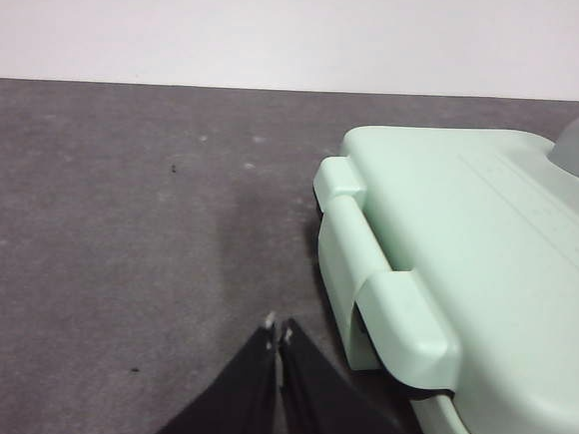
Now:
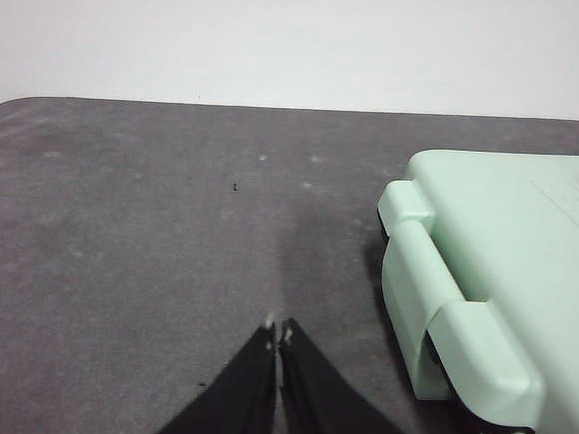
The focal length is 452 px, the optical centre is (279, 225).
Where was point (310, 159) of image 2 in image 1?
[253, 139]
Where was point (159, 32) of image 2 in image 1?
[90, 7]
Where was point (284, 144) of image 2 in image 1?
[225, 124]
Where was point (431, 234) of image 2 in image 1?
[363, 209]
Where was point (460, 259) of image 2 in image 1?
[389, 231]
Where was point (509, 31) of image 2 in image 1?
[445, 10]
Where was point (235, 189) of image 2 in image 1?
[173, 170]
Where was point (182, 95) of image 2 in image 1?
[118, 74]
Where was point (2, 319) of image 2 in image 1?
out of view
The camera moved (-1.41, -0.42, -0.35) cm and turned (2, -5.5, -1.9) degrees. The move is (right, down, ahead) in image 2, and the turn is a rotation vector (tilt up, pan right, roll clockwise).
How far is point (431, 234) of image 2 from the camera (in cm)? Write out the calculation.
Match in image 1: (363, 209)
Lens distortion: small
Without the rotation = (363, 209) rotated by (-2, 5.5, 1.9) degrees = (409, 228)
Parallax in x = 409 - 431 = -22 px
Pixels from centre = 409 - 279 = 130 px
Depth = (focal length · move right - pixels from centre · move ahead) / parallax = (452 · (-1.41) - 130 · (-0.35)) / (-22) = (-637.32 - (-45.5)) / (-22) = -591.82 / (-22) = 26.9 cm
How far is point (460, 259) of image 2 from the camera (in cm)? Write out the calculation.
Match in image 1: (389, 231)
Lens distortion: small
Without the rotation = (389, 231) rotated by (-2, 5.5, 1.9) degrees = (436, 252)
Parallax in x = 436 - 460 = -24 px
Pixels from centre = 436 - 279 = 157 px
Depth = (focal length · move right - pixels from centre · move ahead) / parallax = (452 · (-1.41) - 157 · (-0.35)) / (-24) = (-637.32 - (-54.95)) / (-24) = -582.37 / (-24) = 24.3 cm
